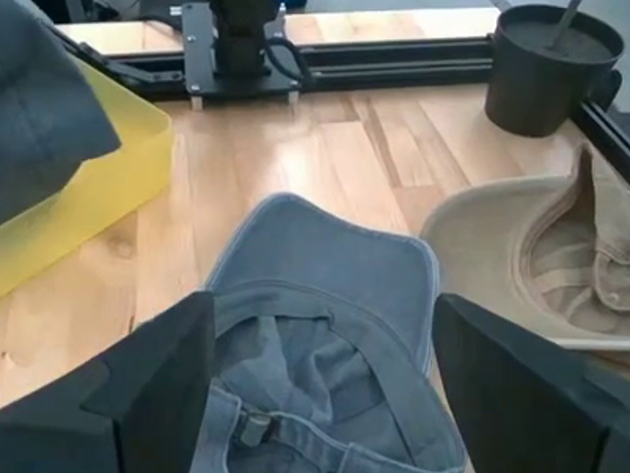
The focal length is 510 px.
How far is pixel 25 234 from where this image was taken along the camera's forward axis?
0.364 m

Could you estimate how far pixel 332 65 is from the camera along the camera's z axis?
617 mm

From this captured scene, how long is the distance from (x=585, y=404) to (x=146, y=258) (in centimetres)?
38.9

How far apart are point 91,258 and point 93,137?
5.35 inches

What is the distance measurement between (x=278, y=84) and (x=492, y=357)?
1.679 ft

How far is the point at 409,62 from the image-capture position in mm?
636

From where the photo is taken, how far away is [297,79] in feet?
1.845

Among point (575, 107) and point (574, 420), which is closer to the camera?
point (574, 420)

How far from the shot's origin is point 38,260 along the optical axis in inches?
15.24

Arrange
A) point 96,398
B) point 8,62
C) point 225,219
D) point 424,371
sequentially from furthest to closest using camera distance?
point 225,219 → point 424,371 → point 8,62 → point 96,398

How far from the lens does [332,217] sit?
1.385ft

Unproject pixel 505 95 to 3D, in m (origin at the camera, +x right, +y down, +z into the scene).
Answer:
(0.198, -0.148, 0.550)

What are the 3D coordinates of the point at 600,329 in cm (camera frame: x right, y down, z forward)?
(21.8, 7.1, 40.5)

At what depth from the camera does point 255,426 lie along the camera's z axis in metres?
0.289

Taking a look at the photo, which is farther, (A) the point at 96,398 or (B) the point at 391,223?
(B) the point at 391,223

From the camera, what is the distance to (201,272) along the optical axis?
41.0cm

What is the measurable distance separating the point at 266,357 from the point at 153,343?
0.837 feet

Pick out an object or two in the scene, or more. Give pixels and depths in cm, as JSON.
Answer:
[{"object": "blue-grey cap", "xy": [311, 349], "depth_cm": 35.5}]
